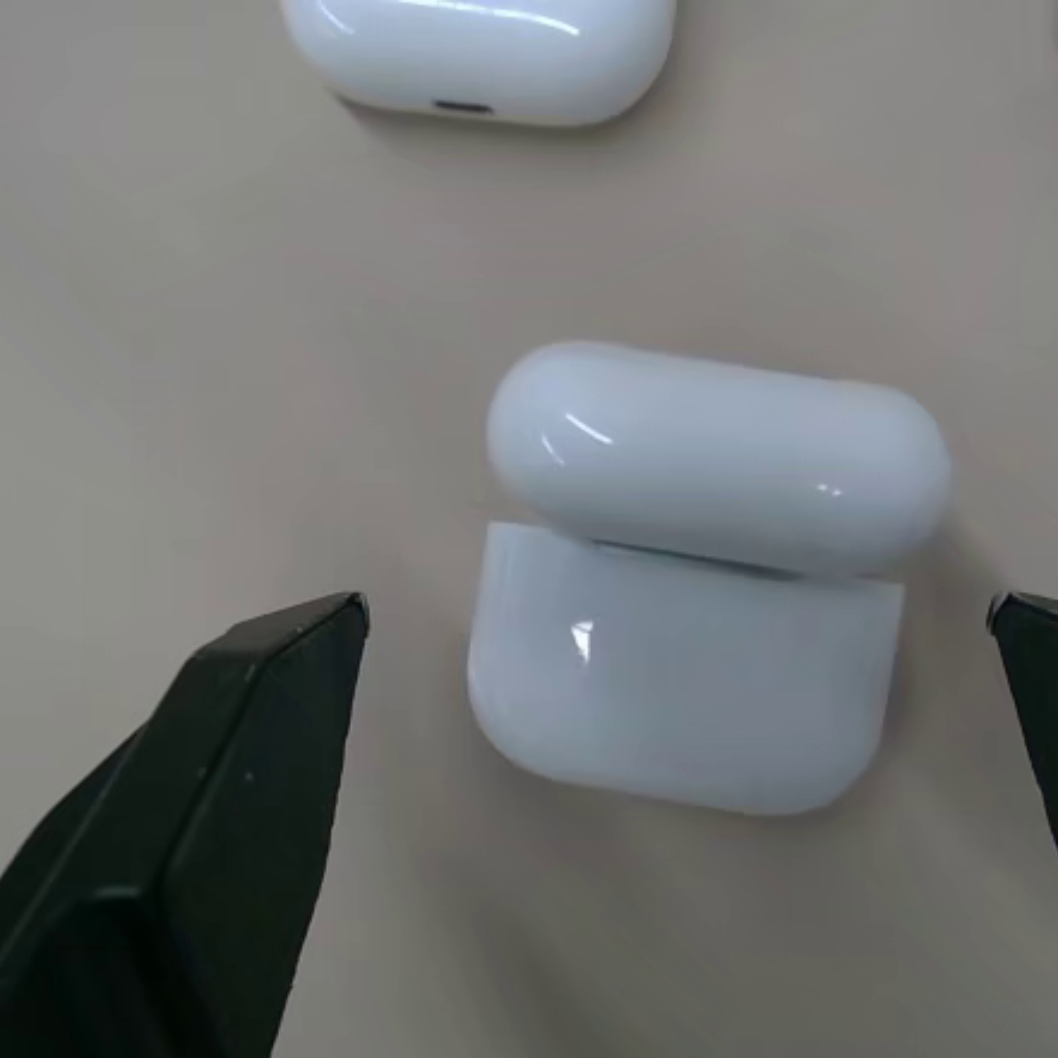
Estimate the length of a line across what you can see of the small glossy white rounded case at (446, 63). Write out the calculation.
Actual size ≈ 4.3 cm
Opposite edges: (313, 63), (663, 63)
Size in pixels = 663 − 313 = 350 px
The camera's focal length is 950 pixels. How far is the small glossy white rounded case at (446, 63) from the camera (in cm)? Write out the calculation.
Depth = focal length × actual size / size in pixels = 950 × 4.3 / 350 = 11.7 cm
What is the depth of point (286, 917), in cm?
7.5
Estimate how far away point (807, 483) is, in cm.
9.1
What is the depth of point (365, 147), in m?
0.12
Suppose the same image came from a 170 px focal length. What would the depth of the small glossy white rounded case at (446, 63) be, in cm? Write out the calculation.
Depth = focal length × actual size / size in pixels = 170 × 4.3 / 350 = 2.1 cm
